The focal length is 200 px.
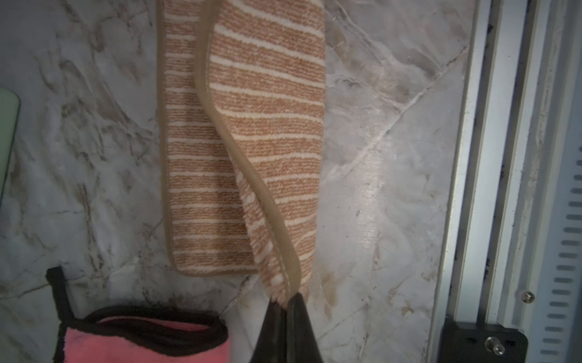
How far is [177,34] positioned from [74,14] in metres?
0.090

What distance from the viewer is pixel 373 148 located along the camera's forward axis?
0.178 m

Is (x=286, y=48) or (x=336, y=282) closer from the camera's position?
(x=286, y=48)

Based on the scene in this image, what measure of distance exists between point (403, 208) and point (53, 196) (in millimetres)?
313

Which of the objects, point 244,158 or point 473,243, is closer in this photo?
point 244,158

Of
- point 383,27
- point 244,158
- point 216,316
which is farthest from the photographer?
point 216,316

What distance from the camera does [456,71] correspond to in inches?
6.78

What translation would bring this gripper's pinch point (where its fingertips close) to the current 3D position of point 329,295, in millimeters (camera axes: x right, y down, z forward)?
(38, 45, 93)

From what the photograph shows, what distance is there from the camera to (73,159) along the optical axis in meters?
0.179

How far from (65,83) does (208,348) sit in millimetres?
242

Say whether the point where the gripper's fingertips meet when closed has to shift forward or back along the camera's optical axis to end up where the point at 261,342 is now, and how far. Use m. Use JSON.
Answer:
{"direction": "back", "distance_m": 0.030}

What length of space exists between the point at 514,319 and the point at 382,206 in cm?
16.0

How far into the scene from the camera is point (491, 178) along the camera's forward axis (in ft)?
0.589

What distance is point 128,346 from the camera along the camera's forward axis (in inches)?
6.73

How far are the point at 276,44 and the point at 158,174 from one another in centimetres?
14.0

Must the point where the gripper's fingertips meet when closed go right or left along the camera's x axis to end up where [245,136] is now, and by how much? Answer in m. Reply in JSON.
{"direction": "left", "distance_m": 0.026}

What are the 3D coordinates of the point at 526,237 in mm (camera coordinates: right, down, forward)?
(214, 44, 182)

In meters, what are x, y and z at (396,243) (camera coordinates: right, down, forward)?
(0.098, 0.050, 0.185)

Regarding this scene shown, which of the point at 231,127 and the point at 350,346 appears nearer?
the point at 231,127

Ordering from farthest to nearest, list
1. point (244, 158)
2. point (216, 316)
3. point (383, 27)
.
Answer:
point (216, 316)
point (383, 27)
point (244, 158)

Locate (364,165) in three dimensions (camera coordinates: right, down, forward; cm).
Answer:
(6.7, -1.6, 17.9)

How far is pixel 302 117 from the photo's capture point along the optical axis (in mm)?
144

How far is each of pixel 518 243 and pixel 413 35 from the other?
19.7cm

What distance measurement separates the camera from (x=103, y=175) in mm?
180

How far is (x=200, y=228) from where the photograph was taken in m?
0.180

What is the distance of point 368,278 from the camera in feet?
0.614

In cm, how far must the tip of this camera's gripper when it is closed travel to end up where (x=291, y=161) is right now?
7.8
